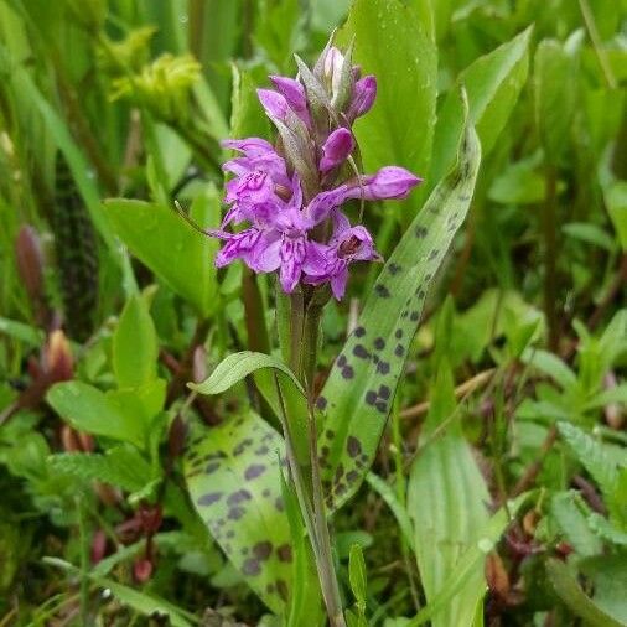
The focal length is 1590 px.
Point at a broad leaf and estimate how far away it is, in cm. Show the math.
Location: (388, 331)
Opposite edges: (328, 502), (473, 130)
Apparent size = √((473 - 328)² + (502 - 130)²) = 399 px
True size ≈ 9.3 cm
Distance = focal length × true size / apparent size = 1590 × 9.3 / 399 = 37.1 cm
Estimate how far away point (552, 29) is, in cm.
54.4
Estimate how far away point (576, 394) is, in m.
0.433
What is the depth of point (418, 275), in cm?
36.5
